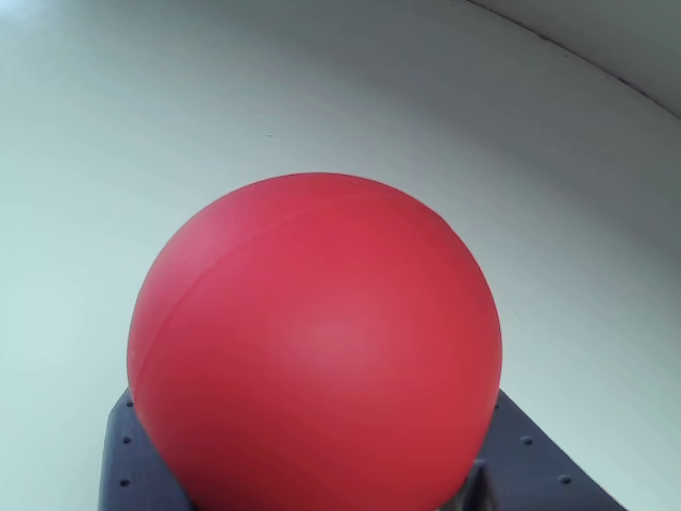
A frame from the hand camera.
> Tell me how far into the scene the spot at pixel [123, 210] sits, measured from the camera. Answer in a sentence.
The estimated depth of the spot at pixel [123, 210] from the camera is 15.9cm.
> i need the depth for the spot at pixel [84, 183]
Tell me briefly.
The scene depth at the spot at pixel [84, 183] is 16.6cm.
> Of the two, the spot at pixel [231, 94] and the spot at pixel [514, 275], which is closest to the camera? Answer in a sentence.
Measured from the camera, the closer of the spot at pixel [231, 94] and the spot at pixel [514, 275] is the spot at pixel [514, 275].
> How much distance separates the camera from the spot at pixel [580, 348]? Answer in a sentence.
The distance from the camera to the spot at pixel [580, 348] is 13.5cm.
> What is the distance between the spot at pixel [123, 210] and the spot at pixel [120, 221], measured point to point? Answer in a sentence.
The spot at pixel [123, 210] and the spot at pixel [120, 221] are 0.4cm apart.
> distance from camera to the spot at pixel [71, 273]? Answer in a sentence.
Relative to the camera, the spot at pixel [71, 273] sits at a depth of 14.6cm.
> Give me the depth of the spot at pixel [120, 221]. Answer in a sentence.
From where the picture was taken, the spot at pixel [120, 221] is about 15.7cm away.
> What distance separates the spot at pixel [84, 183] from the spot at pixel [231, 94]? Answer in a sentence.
Between the spot at pixel [84, 183] and the spot at pixel [231, 94], the distance is 6.1cm.
